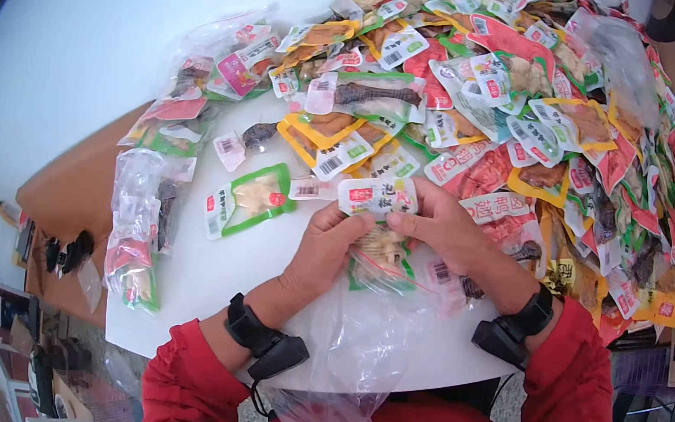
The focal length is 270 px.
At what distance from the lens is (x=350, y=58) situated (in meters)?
0.353

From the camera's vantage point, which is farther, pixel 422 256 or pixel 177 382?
pixel 422 256

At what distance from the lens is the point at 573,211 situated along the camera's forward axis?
0.790 ft

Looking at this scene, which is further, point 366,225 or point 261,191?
point 261,191

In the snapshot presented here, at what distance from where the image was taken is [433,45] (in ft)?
1.163

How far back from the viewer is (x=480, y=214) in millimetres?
290

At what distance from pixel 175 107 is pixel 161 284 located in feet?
1.004

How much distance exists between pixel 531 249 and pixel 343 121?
29.7cm

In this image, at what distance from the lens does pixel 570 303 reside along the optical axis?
0.195m

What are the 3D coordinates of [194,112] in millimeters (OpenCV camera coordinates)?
(-258, -180, 408)

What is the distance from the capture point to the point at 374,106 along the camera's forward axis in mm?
356

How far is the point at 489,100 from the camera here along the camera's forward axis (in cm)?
25.9

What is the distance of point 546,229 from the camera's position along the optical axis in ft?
0.892

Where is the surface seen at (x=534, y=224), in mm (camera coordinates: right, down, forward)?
(249, 14, 272)

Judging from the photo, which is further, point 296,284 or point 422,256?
point 422,256

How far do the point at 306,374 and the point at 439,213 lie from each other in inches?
8.60

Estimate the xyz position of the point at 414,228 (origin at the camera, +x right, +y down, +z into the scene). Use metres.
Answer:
(0.072, 0.016, 0.242)

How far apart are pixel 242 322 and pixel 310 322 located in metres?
0.081

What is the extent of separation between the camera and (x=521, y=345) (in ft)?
0.702

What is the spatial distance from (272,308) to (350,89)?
292 millimetres

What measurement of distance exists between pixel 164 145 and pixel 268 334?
35.3 cm
